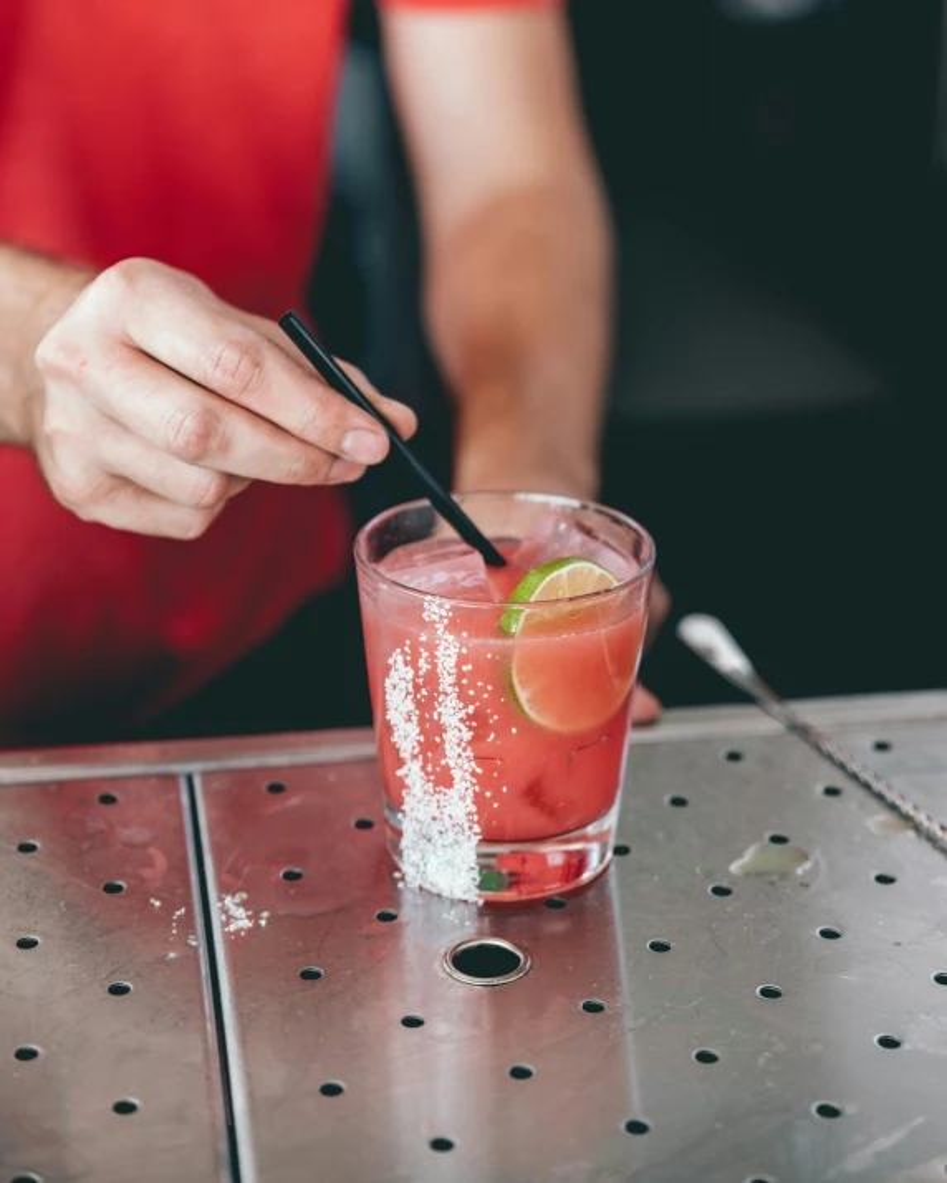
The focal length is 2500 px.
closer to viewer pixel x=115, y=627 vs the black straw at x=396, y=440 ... the black straw at x=396, y=440
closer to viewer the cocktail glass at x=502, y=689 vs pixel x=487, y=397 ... the cocktail glass at x=502, y=689
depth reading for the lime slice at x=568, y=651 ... 68 centimeters
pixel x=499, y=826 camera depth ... 70 centimeters
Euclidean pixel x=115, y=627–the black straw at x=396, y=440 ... 33 centimeters
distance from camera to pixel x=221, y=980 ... 68 centimeters
